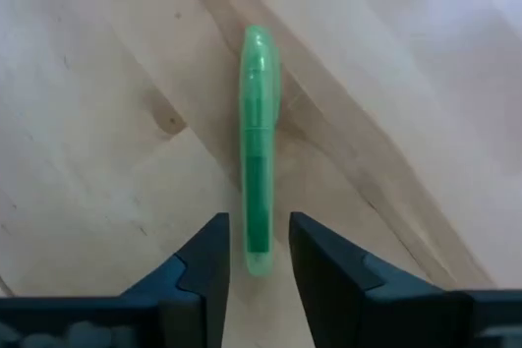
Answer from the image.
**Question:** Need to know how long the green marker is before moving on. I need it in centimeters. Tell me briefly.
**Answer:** Somewhere around 9.5 cm.

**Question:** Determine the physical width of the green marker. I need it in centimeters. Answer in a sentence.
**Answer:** My estimate is 1.2 cm.

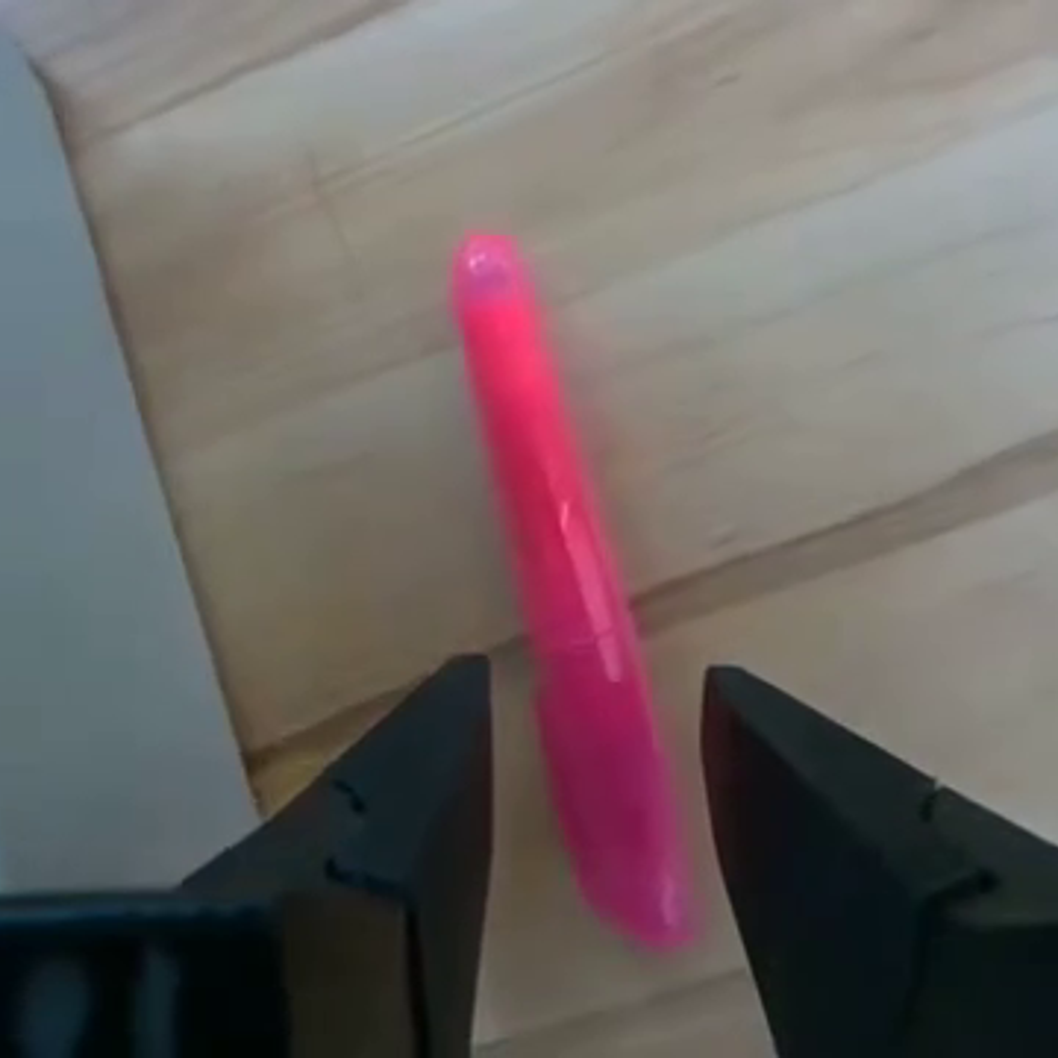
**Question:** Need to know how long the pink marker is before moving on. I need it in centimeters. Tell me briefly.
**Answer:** Somewhere around 8.8 cm.

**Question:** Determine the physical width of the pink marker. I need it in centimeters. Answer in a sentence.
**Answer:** My estimate is 1.2 cm.

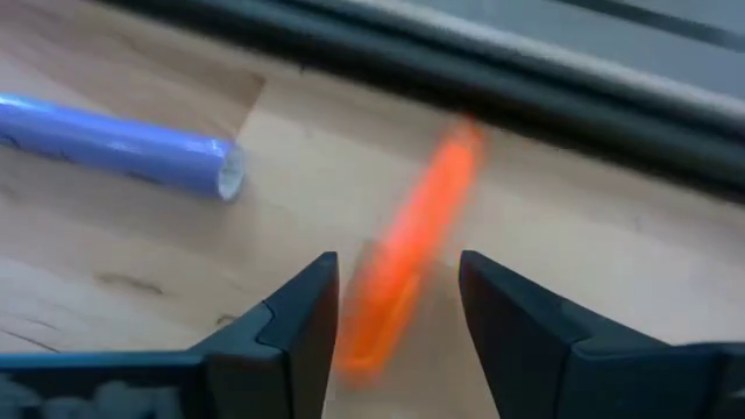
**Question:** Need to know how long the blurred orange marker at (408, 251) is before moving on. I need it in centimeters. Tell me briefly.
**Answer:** Somewhere around 9.6 cm.

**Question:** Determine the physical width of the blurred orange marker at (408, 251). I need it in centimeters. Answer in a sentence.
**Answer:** My estimate is 1.9 cm.

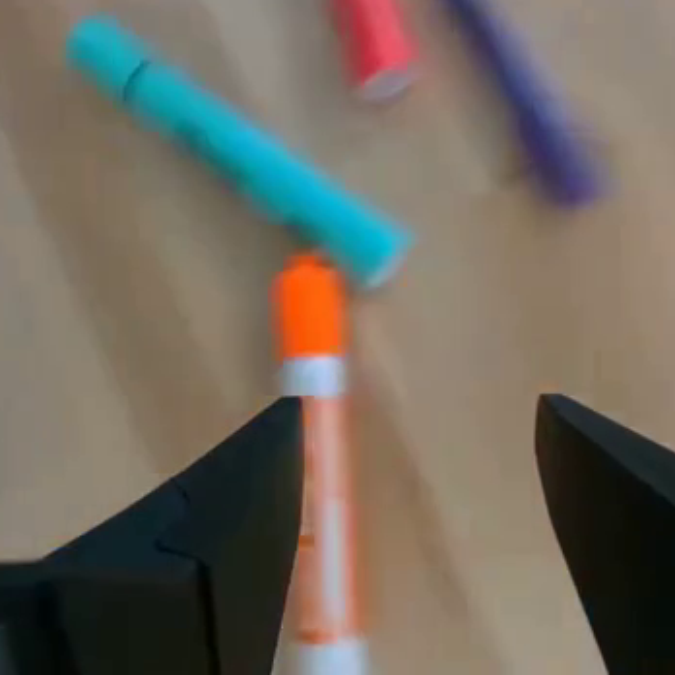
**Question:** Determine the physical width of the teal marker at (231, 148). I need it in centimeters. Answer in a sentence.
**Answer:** My estimate is 1.8 cm.

